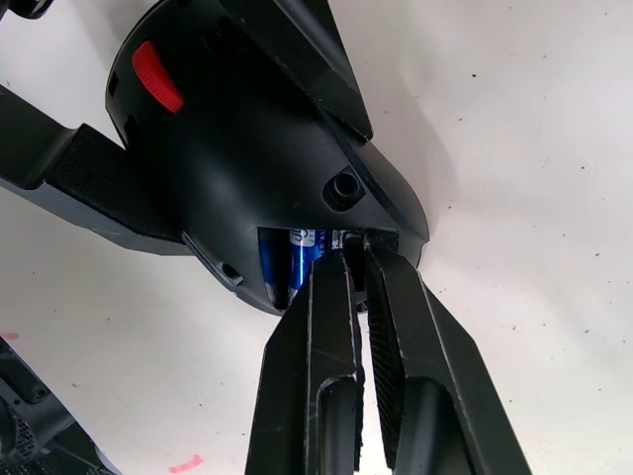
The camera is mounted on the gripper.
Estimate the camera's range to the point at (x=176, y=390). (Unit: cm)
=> ~15.8 centimetres
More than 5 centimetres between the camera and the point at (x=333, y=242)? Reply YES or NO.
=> YES
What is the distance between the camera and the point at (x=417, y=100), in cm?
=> ~10.3 centimetres
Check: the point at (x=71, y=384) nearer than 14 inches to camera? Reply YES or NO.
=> YES
